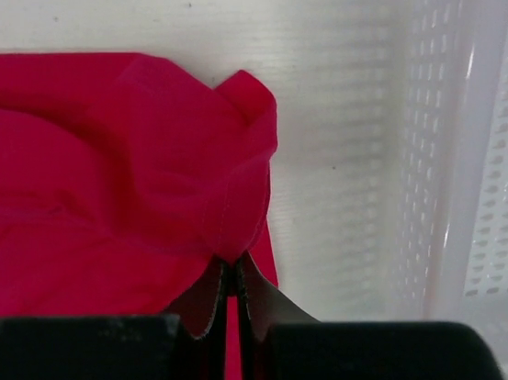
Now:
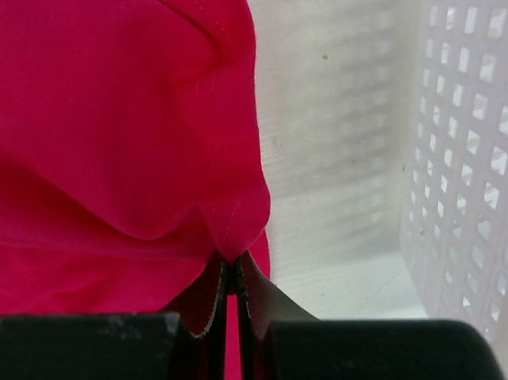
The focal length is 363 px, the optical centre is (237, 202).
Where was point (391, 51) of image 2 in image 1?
[380, 167]
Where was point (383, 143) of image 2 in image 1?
[374, 229]
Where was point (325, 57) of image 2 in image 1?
[333, 167]
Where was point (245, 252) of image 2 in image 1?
on the gripper
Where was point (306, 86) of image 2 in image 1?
[319, 185]
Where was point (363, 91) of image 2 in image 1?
[359, 191]
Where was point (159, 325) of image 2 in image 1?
on the gripper
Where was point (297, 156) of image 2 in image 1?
[309, 232]
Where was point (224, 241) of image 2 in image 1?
moved
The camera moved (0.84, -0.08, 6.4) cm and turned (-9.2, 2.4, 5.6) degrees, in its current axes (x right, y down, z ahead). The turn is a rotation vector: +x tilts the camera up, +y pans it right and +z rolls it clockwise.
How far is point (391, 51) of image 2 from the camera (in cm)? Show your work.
Same point in image 1: (380, 167)
Lens distortion: small
With the camera's turn undone = (380, 167) rotated by (9.2, -2.4, -5.6) degrees = (360, 94)
Disparity in y = 94 - 51 = 43 px
Pixels from centre = 94 - 202 = -108 px
Depth = (focal length * move down - pixels from centre * move ahead) / disparity = (363 * (-0.08) - (-108) * 6.4) / 43 = (-29.04 - (-691.2)) / 43 = 662.16 / 43 = 15.4 cm
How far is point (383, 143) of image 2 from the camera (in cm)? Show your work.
Same point in image 1: (374, 229)
Lens distortion: small
With the camera's turn undone = (374, 229) rotated by (9.2, -2.4, -5.6) degrees = (356, 158)
Disparity in x = 356 - 383 = -27 px
Pixels from centre = 356 - 237 = 119 px
Depth = (focal length * move right - pixels from centre * move ahead) / disparity = (363 * 0.84 - 119 * 6.4) / (-27) = (304.92 - 761.6) / (-27) = -456.68 / (-27) = 16.9 cm
